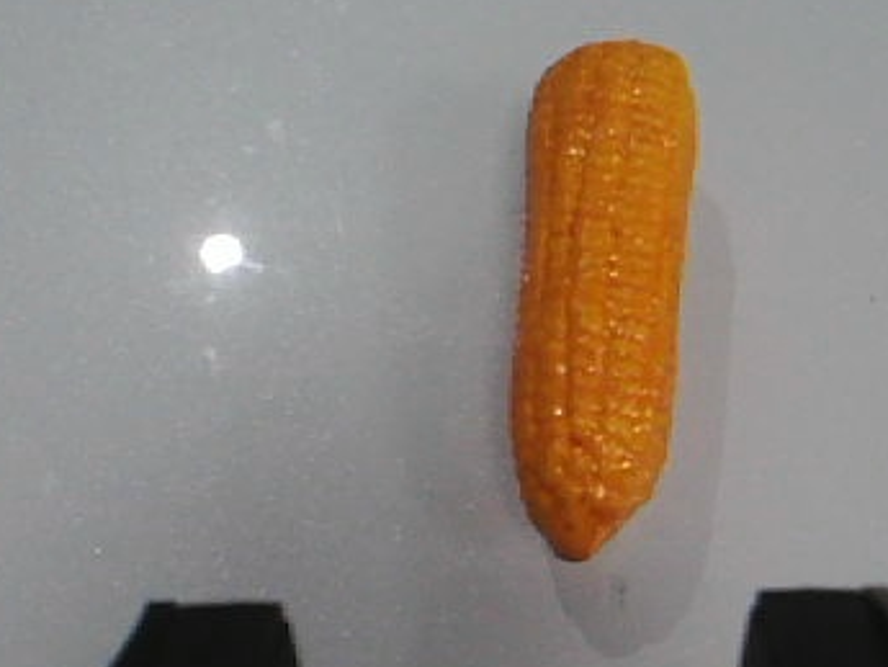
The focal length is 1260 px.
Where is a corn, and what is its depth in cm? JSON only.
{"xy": [611, 124], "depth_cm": 31.1}
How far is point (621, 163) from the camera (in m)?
0.307
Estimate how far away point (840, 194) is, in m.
0.354
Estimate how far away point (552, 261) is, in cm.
30.1
